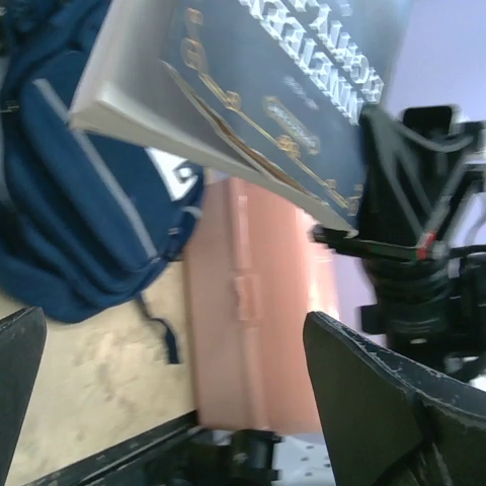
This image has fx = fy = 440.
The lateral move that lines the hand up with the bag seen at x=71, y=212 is 117mm to the left.
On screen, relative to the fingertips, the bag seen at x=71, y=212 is higher.
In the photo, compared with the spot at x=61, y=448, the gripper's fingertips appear higher.
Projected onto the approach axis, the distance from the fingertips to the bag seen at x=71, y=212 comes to 237mm.
